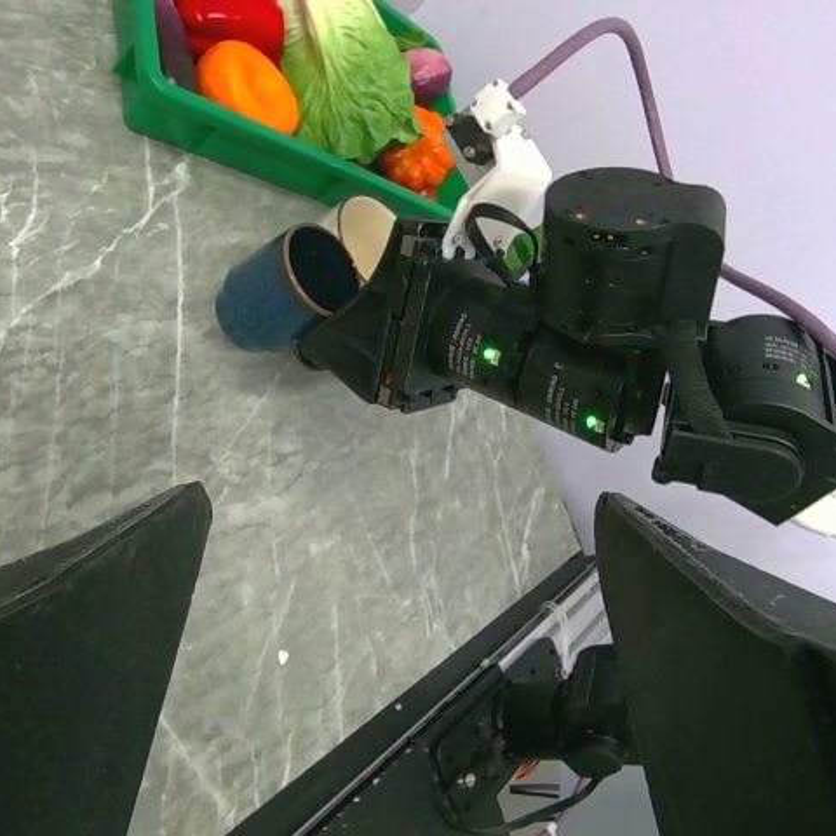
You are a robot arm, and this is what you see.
**Which direction, left or right, would a camera pan that heads away from the mug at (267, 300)? Format: JSON**
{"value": "right"}

**If this photo were flipped horizontally, which side would the mug be on, left or right? Format: JSON**
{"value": "right"}

